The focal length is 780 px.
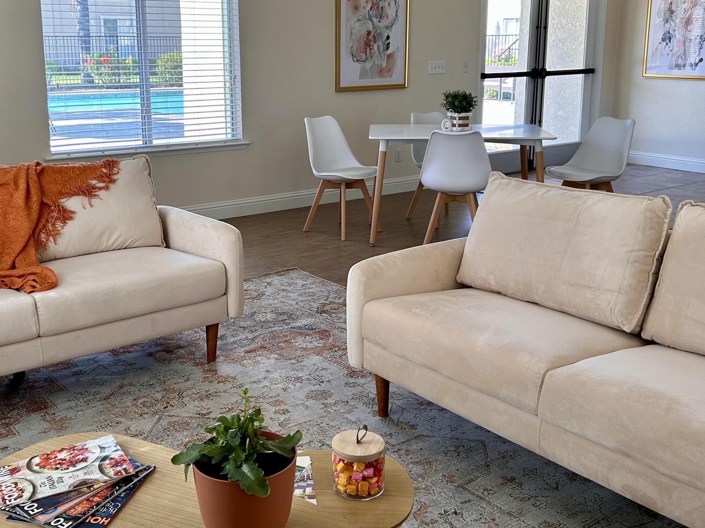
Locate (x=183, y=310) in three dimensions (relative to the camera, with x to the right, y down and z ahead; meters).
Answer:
(-0.69, 0.19, 3.15)

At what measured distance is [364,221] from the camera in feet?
19.2

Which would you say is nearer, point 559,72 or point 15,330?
point 15,330

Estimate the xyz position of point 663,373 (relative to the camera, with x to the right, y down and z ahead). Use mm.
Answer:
(811, 285, 2099)

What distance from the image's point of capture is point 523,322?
2499 millimetres

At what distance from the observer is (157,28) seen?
5.29 metres

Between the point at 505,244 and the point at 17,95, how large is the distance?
3458mm

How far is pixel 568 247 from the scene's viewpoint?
2.61 metres

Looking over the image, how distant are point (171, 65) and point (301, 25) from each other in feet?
3.76

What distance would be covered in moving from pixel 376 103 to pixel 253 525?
560 centimetres

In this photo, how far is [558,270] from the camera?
2.62m

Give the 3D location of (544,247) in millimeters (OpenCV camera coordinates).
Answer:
(650, -57, 2678)

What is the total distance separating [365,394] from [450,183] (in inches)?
84.3

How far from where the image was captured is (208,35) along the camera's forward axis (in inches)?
218

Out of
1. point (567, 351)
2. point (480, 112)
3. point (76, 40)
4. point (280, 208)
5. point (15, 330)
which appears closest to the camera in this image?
point (567, 351)

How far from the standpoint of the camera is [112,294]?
2.92 m

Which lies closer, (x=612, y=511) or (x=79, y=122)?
(x=612, y=511)

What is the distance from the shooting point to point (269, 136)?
237 inches

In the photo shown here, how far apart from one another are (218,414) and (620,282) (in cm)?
144

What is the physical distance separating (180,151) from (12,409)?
3.04 meters

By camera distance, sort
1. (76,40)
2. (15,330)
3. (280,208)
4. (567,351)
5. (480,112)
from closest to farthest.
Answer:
(567,351), (15,330), (76,40), (280,208), (480,112)

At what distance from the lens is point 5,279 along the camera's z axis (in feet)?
9.58
